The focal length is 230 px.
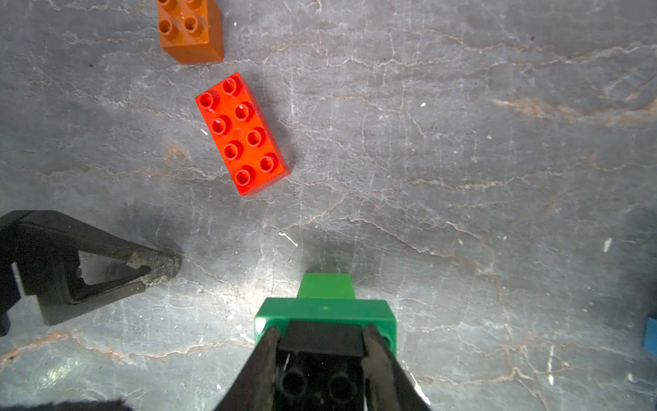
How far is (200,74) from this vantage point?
16.1 cm

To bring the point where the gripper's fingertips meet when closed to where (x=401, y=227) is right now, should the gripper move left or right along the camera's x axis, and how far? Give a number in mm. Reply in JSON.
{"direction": "right", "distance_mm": 53}

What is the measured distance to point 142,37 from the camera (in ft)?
0.53

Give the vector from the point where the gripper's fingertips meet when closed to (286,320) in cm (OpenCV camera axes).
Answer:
(-1.6, -0.3, 0.7)

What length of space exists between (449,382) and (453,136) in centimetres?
15.6

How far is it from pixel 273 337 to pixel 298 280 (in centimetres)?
7.6

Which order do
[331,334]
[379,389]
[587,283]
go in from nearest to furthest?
[379,389] → [331,334] → [587,283]

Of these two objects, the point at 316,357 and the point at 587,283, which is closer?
the point at 316,357

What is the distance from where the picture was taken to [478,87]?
149 millimetres

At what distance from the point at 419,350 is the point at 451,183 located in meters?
0.11

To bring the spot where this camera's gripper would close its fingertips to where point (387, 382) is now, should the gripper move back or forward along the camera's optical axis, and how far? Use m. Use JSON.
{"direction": "back", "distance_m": 0.030}

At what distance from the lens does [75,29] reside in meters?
0.17

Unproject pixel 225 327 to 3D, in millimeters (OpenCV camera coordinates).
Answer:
(-69, 83, 166)

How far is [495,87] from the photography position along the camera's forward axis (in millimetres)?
148

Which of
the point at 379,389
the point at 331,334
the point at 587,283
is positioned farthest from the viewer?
the point at 587,283

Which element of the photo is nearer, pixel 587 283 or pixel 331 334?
pixel 331 334

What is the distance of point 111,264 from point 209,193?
0.299 ft

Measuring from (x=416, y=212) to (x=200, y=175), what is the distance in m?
0.15

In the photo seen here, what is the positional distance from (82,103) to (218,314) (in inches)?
6.88

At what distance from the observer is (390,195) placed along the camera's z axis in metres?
0.15

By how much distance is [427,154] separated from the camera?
0.501 ft

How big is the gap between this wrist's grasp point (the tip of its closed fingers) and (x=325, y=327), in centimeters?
0.4

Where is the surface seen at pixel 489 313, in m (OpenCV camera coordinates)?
(0.113, 0.068, 0.154)

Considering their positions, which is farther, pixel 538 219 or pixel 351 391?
pixel 538 219

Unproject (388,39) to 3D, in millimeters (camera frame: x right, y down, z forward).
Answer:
(44, -101, 152)

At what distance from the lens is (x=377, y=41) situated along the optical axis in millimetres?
152

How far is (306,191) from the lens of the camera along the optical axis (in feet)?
0.52
